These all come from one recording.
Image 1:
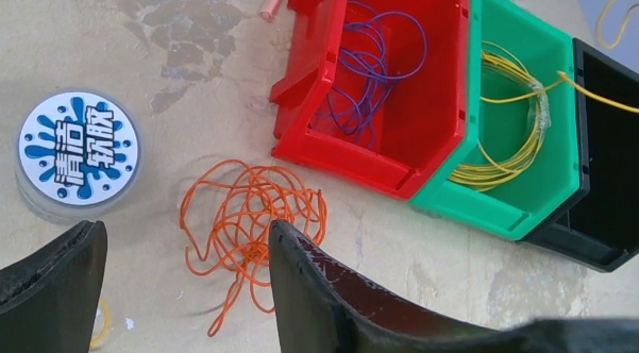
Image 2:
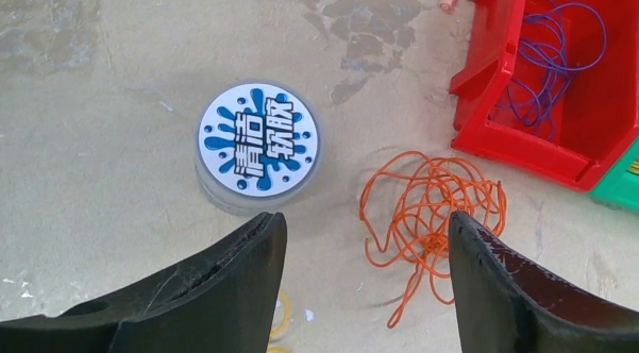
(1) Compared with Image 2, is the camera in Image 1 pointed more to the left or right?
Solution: right
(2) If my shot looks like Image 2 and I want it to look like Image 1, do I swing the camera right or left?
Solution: right
